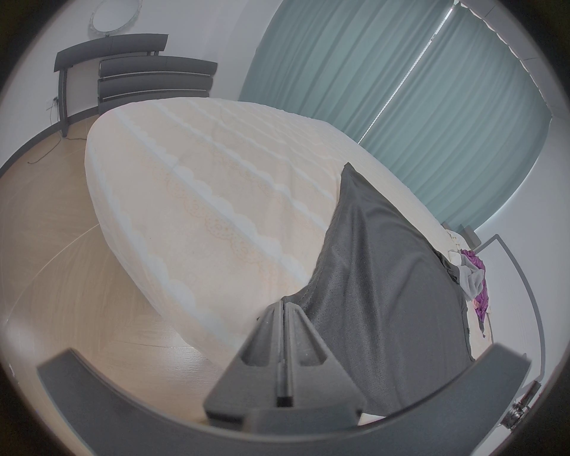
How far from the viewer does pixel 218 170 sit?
0.161m

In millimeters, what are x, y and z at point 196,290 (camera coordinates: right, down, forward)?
(-61, 44, 94)

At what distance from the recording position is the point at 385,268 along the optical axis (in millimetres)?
193

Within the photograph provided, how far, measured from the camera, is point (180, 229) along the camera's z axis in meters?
0.108

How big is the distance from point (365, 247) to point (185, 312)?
20.3 centimetres

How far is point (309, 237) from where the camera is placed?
163mm

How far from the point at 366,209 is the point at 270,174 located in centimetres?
18.4

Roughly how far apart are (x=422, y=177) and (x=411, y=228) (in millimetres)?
1401

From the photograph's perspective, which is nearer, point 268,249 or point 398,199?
point 268,249

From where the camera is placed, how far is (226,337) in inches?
3.46

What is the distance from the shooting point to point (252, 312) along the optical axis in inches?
3.89

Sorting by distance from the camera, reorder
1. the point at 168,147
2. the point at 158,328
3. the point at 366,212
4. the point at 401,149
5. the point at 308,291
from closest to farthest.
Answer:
the point at 308,291, the point at 168,147, the point at 366,212, the point at 158,328, the point at 401,149

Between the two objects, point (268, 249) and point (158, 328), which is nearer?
point (268, 249)

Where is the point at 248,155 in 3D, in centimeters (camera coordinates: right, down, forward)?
(-5.3, -10.5, 20.9)

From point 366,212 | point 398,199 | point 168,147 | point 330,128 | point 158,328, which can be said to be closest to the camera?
point 168,147

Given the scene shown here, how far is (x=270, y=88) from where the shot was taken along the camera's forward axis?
1.435 m

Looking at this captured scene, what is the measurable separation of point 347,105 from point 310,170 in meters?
1.542

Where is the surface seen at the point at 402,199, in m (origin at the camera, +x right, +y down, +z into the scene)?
(0.498, -0.120, 0.548)

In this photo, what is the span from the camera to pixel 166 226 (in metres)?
0.105

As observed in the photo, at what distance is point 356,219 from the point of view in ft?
0.706

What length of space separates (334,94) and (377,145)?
66.4 centimetres

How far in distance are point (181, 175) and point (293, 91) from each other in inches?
75.08

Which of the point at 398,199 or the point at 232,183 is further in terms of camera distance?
the point at 398,199
